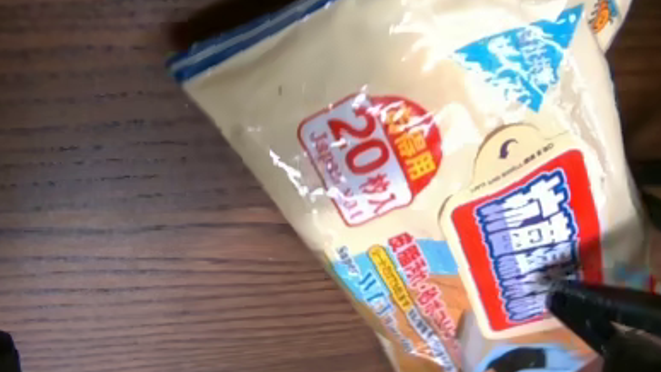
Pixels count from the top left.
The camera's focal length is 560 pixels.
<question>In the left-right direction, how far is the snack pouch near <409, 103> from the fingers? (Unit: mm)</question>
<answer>right by 29</answer>
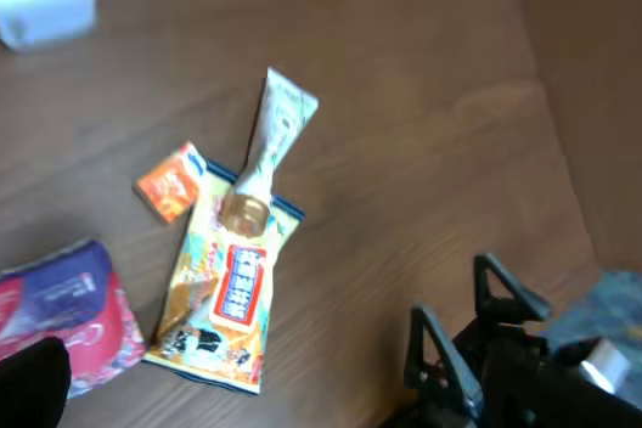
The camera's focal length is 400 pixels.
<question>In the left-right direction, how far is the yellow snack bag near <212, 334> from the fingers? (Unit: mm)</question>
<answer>left by 57</answer>
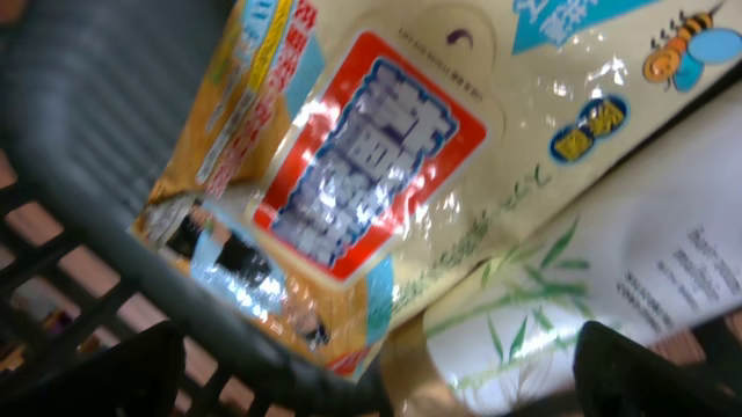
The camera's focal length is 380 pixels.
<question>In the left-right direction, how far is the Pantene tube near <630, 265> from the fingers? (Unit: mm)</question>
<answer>right by 80</answer>
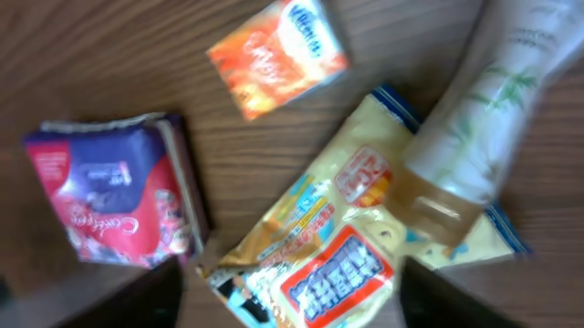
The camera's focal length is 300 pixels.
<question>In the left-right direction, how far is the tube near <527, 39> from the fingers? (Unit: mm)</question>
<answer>right by 94</answer>
